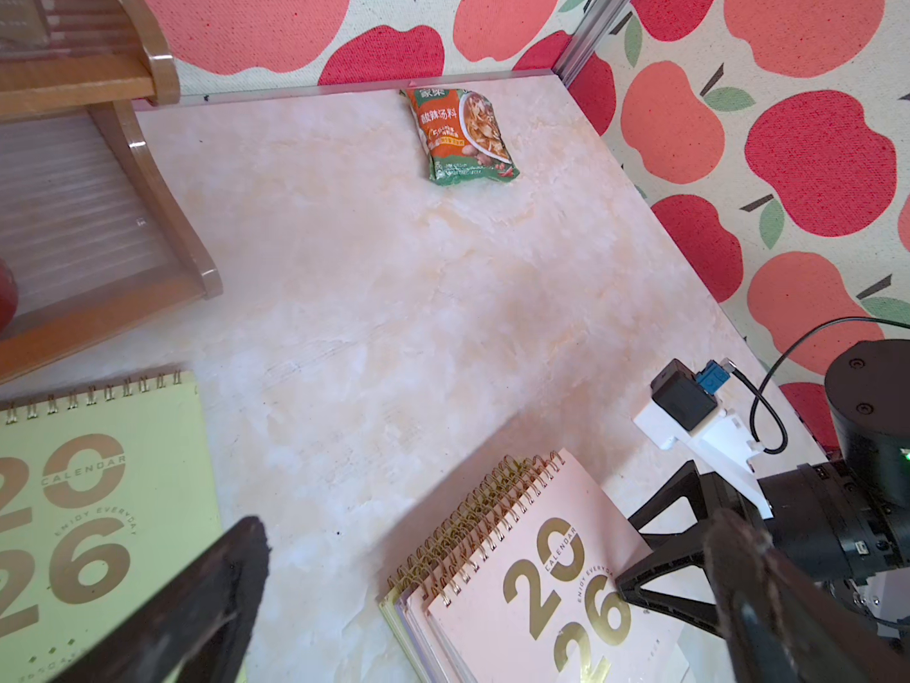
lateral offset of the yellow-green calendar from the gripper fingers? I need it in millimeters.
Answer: 238 millimeters to the left.
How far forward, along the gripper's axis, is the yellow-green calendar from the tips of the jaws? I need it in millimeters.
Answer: 98 millimeters.
